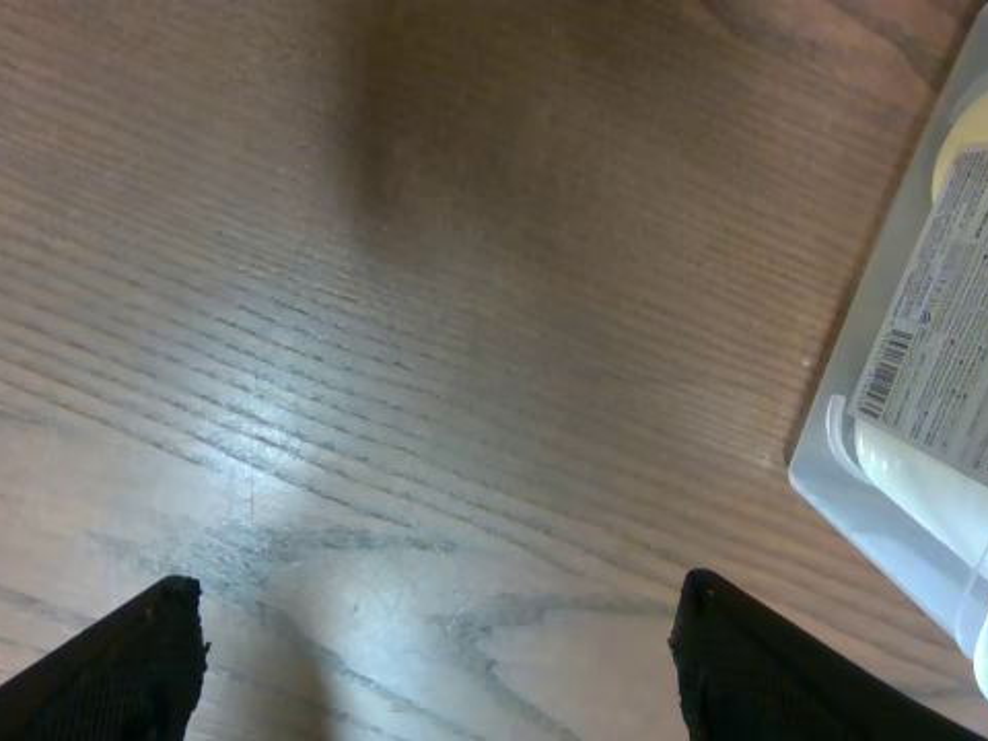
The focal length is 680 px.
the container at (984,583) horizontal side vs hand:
right
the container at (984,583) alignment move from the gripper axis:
right by 12.5 cm, down by 3.4 cm
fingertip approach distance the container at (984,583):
4.2 cm
